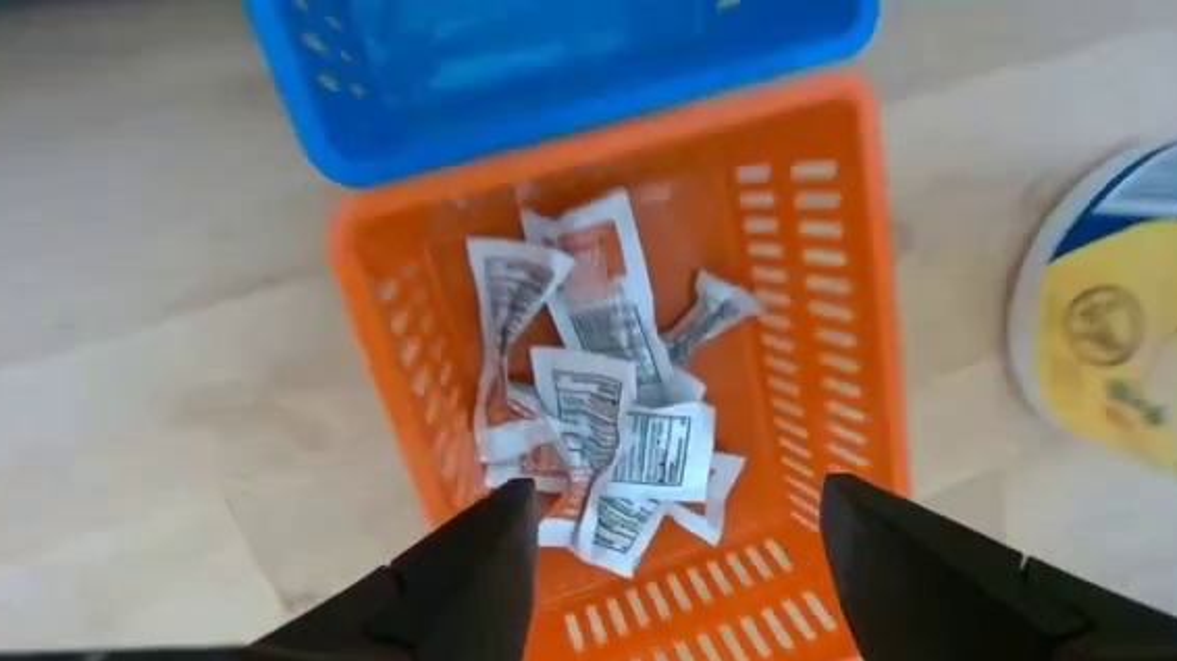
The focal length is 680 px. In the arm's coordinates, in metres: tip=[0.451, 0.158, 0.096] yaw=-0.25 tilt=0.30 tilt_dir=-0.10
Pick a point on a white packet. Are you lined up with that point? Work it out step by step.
White packet: at (724, 302)
Spot straight below the gripper: (565, 369)
Error right in the picture ≈ 0.049 m
Error up in the picture ≈ 0.015 m
Picture right, in the arm's axes = (cos(yaw), sin(yaw)) = (cos(-0.25), sin(-0.25)) = (0.969, -0.247)
Picture up, in the arm's axes = (-sin(yaw), cos(yaw)) = (0.247, 0.969)
Move = error right × picture right + error up × picture up = 0.049 × (0.969, -0.247) + 0.015 × (0.247, 0.969) = (0.051, 0.002) m
New position = tip + move = (0.451, 0.158) + (0.051, 0.002) = (0.502, 0.160) m
Length of the move = √(0.051² + 0.002²) = 0.051 m
Lined up (within 0.02 m)? 0.051 ≥ 0.02, so no
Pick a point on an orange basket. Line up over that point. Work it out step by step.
Orange basket: at (670, 647)
Spot straight below the gripper: (565, 369)
Error right in the picture ≈ 0.025 m
Error up in the picture ≈ -0.083 m
Picture right, in the arm's axes = (cos(yaw), sin(yaw)) = (cos(-0.25), sin(-0.25)) = (0.969, -0.247)
Picture up, in the arm's axes = (-sin(yaw), cos(yaw)) = (0.247, 0.969)
Move = error right × picture right + error up × picture up = 0.025 × (0.969, -0.247) + (-0.083) × (0.247, 0.969) = (0.004, -0.087) m
New position = tip + move = (0.451, 0.158) + (0.004, -0.087) = (0.455, 0.071) m
Length of the move = √(0.004² + (-0.087)²) = 0.087 m
Lined up to begin with (within 0.02 m)? 0.087 ≥ 0.02, so no
